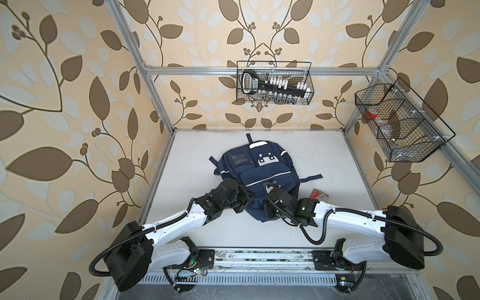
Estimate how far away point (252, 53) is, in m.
0.887
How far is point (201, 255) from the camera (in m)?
0.758
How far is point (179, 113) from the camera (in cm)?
117.2
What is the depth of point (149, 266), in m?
0.443
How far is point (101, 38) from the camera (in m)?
0.698
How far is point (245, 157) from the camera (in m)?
1.023
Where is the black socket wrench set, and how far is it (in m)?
(273, 89), 0.873 m
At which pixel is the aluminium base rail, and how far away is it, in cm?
(291, 260), 76.0 cm
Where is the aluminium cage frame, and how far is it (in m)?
(149, 71), 0.933 m
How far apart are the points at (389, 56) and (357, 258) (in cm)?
88.7
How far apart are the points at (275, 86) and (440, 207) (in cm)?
78.0
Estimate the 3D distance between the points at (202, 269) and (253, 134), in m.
0.784
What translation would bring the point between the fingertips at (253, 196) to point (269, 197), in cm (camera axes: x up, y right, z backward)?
5.0, 4.5, 20.7
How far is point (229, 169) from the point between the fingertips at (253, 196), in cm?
21.9
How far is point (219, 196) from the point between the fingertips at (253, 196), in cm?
22.4
